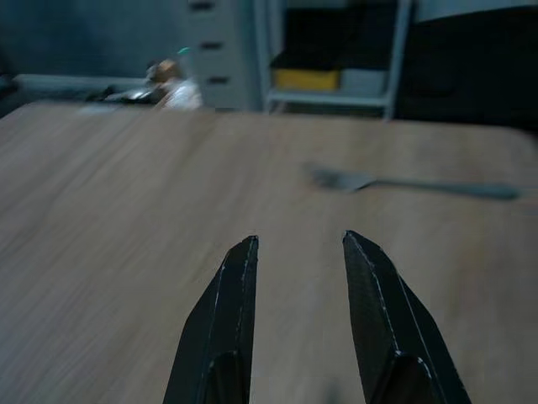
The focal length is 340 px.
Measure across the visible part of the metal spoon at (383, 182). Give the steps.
Physical size ≈ 16.2 cm
Endpoints: (309, 174), (515, 197)
Apparent size = √((515 − 309)² + (197 − 174)²) = 207 px
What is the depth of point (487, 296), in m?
0.208
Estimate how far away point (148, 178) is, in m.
0.329
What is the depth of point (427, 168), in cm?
29.5
